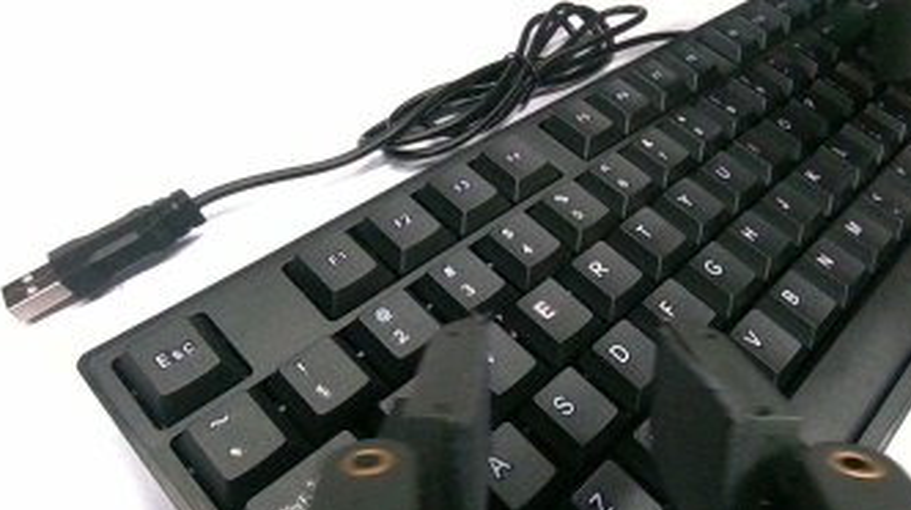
the USB plug width (real) ... 0.013m
more remote of the USB plug and the black keyboard ... the black keyboard
